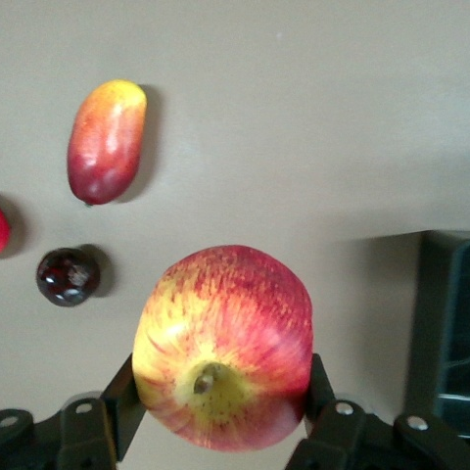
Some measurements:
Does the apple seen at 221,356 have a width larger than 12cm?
No
